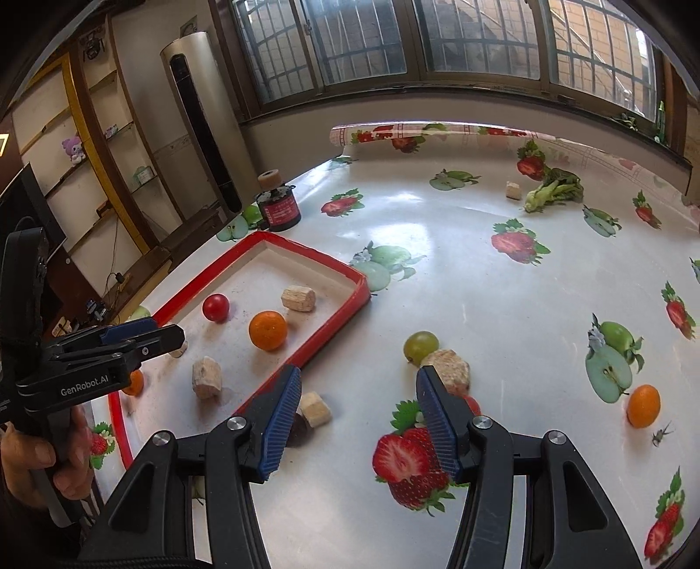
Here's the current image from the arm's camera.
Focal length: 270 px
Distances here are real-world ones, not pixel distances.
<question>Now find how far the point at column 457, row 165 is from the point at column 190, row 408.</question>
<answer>557 millimetres</answer>
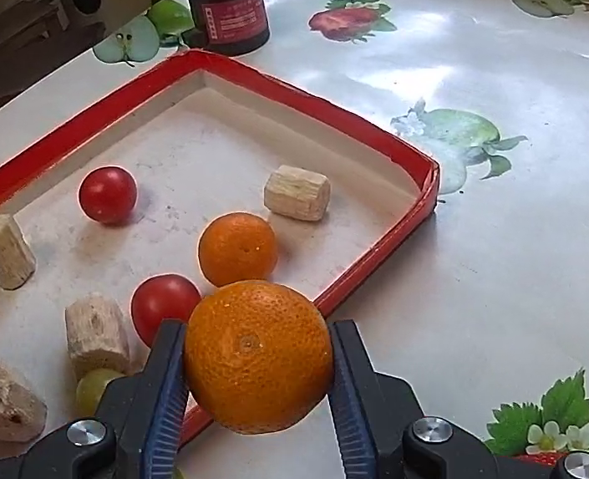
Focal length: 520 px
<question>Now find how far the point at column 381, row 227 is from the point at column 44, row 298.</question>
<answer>177 millimetres</answer>
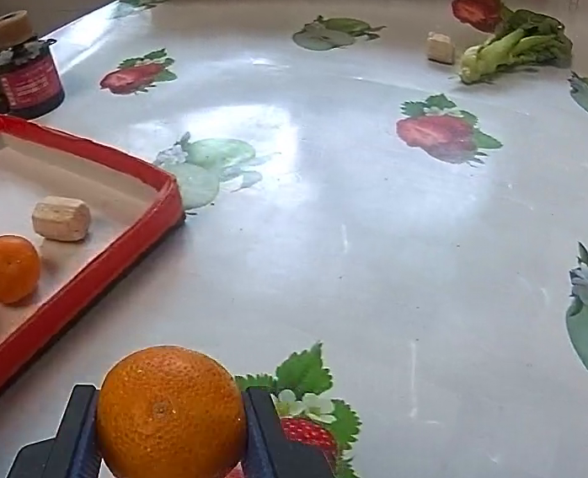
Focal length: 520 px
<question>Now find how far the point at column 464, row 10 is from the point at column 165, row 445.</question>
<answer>545 millimetres</answer>
